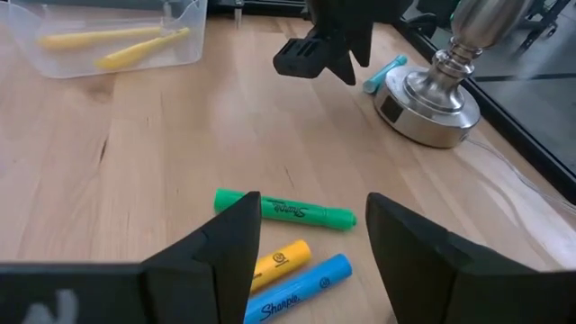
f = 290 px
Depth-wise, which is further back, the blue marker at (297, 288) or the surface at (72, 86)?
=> the surface at (72, 86)
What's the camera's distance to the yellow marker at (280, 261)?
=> Maybe 0.214 m.
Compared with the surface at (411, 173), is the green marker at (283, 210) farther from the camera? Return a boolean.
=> False
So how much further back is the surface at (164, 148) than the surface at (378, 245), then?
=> by 0.185 m
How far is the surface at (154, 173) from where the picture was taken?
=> 0.260 m.
